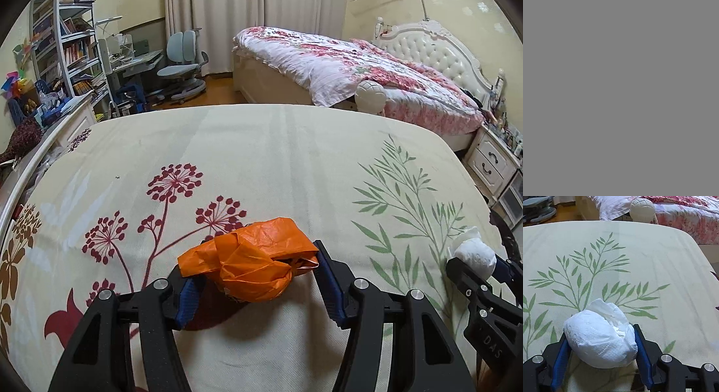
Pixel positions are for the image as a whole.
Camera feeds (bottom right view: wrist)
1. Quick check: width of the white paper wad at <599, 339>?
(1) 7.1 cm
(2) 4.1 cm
2
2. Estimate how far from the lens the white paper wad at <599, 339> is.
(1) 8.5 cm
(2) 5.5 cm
1
